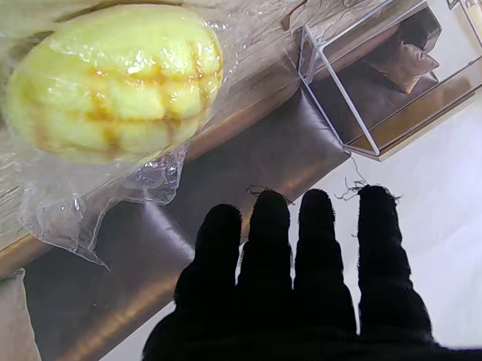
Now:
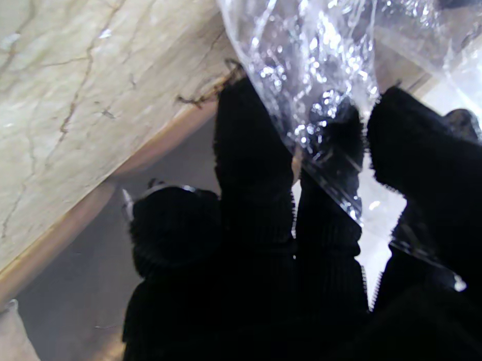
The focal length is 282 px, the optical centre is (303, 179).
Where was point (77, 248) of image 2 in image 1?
[92, 231]
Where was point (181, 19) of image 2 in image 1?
[243, 71]
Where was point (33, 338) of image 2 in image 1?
[32, 307]
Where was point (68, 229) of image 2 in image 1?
[89, 212]
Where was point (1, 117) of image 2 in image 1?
hidden
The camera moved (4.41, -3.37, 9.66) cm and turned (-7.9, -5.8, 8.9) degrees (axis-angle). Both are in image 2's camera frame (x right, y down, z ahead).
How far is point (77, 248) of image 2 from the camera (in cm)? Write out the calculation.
Same point in image 1: (92, 231)
Lens distortion: small
Corrected for the turn = (92, 231) rotated by (7.9, 5.8, -8.9) degrees = (144, 217)
Shift in x = 144 - 77 = 67 px
Pixels from centre = 144 - 303 = -159 px
Depth = (focal length * move right - pixels from centre * move ahead) / shift = (282 * 4.41 - (-159) * 9.66) / 67 = (1243.62 - (-1535.94)) / 67 = 2779.56 / 67 = 41.5 cm
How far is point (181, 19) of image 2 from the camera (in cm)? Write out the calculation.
Same point in image 1: (243, 71)
Lens distortion: small
Corrected for the turn = (243, 71) rotated by (7.9, 5.8, -8.9) degrees = (250, 36)
Shift in x = 250 - 181 = 69 px
Pixels from centre = 250 - 303 = -53 px
Depth = (focal length * move right - pixels from centre * move ahead) / shift = (282 * 4.41 - (-53) * 9.66) / 69 = (1243.62 - (-511.98)) / 69 = 1755.6 / 69 = 25.4 cm
